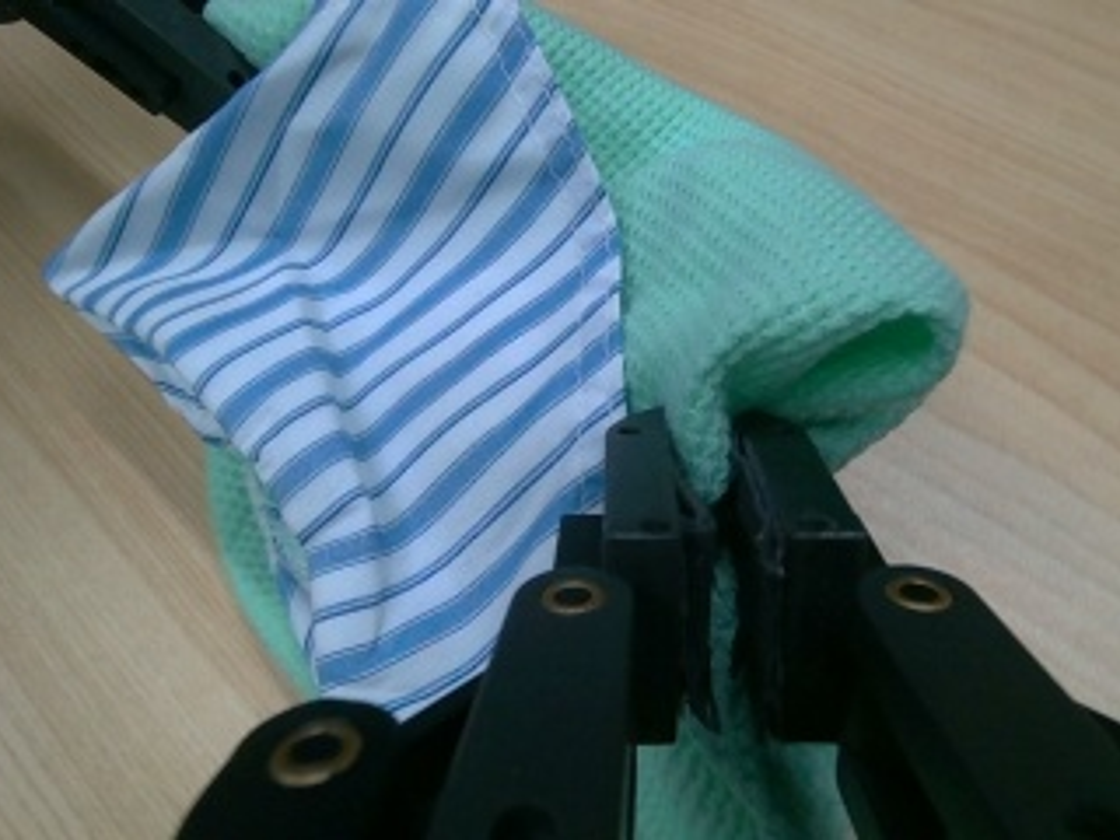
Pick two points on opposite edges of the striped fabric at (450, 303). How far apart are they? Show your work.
Real span ≈ 7.3 cm
Endpoints: (236, 447), (602, 201)
Span in the image = √((602 − 236)² + (447 − 201)²) = 441 px
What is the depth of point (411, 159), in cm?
13.3
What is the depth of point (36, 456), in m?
0.169
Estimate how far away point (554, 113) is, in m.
0.129
